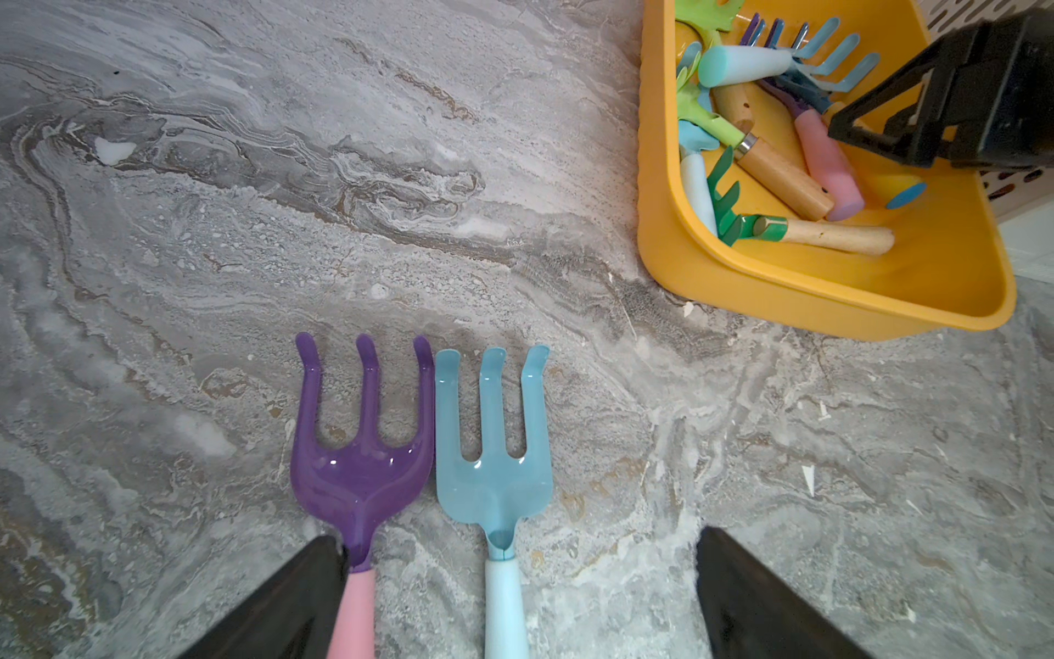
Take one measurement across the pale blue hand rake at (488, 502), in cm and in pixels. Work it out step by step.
Real size ≈ 5.8 cm
Edge pixels: (441, 504), (549, 501)
Apparent size = √((549 - 441)² + (504 - 501)²) = 108 px
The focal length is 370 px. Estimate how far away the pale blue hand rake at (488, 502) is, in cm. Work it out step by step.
Distance from the camera = focal length · real size / apparent size = 370 · 5.8 / 108 = 19.9 cm
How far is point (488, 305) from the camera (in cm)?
23.8
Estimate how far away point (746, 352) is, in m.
0.27
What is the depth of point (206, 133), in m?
0.24
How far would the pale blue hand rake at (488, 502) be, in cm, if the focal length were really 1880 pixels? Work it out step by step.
Distance from the camera = focal length · real size / apparent size = 1880 · 5.8 / 108 = 101.0 cm
